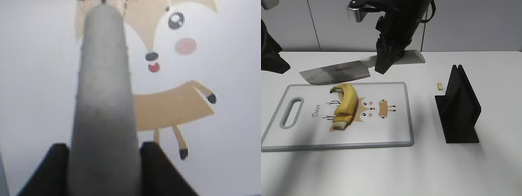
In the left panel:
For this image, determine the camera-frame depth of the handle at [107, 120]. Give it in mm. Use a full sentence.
The camera sees the handle at [107, 120] at a depth of 110 mm.
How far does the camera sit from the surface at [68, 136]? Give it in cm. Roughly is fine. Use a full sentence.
In camera coordinates, the surface at [68, 136] has a depth of 29 cm.
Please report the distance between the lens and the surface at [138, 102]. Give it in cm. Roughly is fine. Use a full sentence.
In camera coordinates, the surface at [138, 102] has a depth of 29 cm.
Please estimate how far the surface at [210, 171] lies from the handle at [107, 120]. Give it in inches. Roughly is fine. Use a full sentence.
The vector from the surface at [210, 171] to the handle at [107, 120] has a length of 8 in.
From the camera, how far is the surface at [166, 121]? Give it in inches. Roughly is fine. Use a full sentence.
The surface at [166, 121] is at a depth of 11 in.
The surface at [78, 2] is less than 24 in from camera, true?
Yes.
